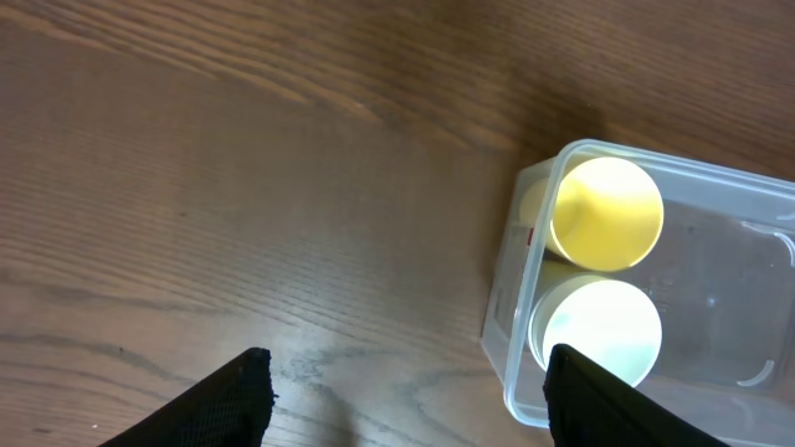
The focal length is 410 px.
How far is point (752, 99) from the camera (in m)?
0.359
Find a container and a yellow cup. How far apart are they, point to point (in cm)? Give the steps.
Container: at (713, 275), depth ≈ 36.6 cm
Yellow cup: at (605, 227), depth ≈ 31.1 cm
Gap in the image plane ≈ 13.5 cm
Depth gap = 36.6 - 31.1 = 5.5 cm
Straight-line distance = √(gap in the image plane² + depth gap²) = √(13.5² + 5.5²) = 14.6 cm
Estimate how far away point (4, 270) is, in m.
0.314
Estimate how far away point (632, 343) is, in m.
0.251
